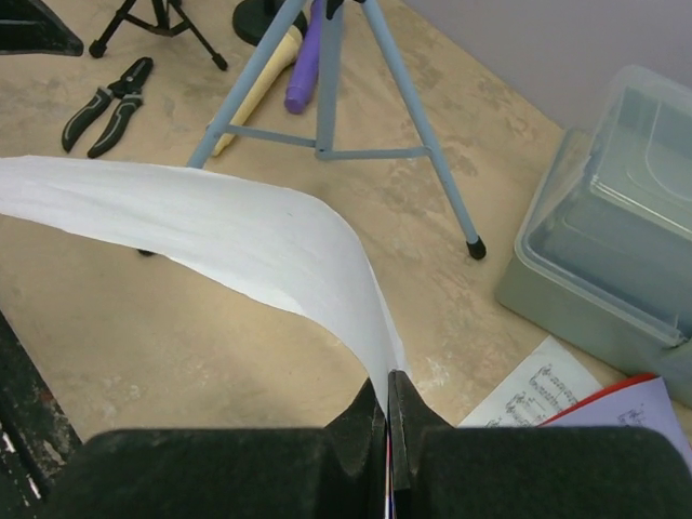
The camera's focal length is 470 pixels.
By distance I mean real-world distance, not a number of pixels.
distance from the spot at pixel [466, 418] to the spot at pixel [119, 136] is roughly 0.510 meters
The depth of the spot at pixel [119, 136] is 0.588 meters.
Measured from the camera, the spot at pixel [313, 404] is 0.447 meters away.
